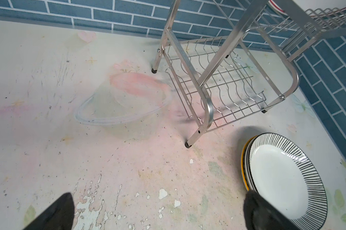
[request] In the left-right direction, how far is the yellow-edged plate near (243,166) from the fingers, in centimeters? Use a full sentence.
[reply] With respect to the gripper tips, the lateral displacement of the yellow-edged plate near (243,166) is 20 cm to the right.
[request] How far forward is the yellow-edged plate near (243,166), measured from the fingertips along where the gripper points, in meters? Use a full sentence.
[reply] Measured along the approach axis, the fingertips are short of the yellow-edged plate near (243,166) by 0.23 m.
